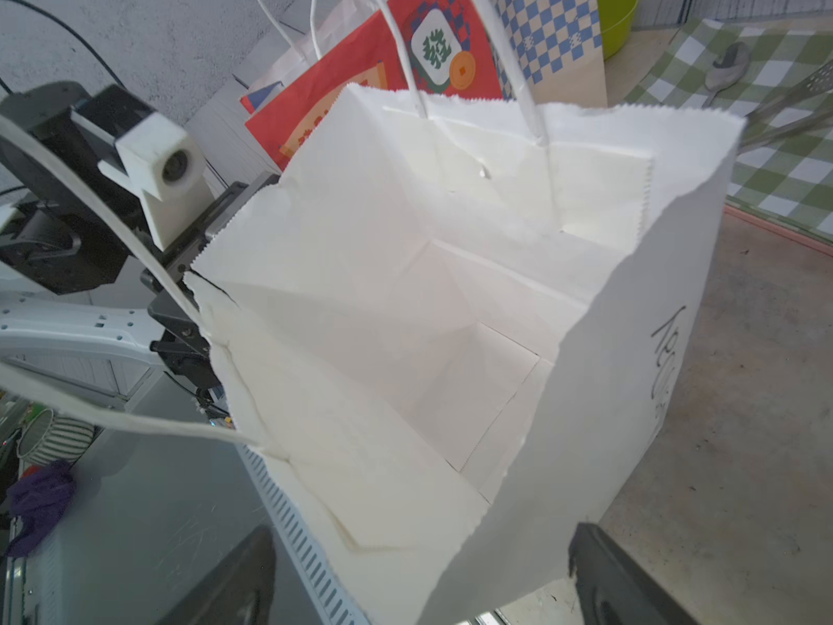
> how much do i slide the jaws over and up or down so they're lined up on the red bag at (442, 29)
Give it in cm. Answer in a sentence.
Move 0.8 cm right and 16.6 cm up.
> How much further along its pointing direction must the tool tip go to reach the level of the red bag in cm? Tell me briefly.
29.0 cm ahead.
